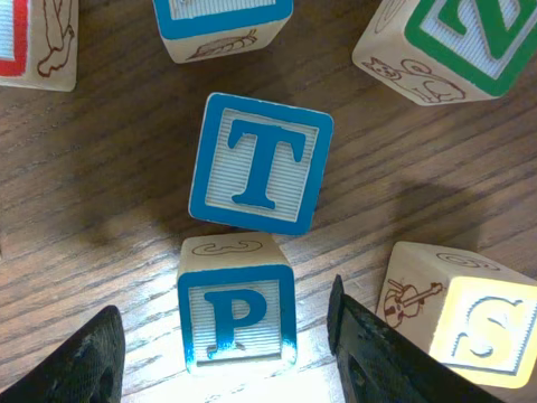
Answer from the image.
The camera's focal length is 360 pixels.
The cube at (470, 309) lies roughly seven centimetres from the fingertips.
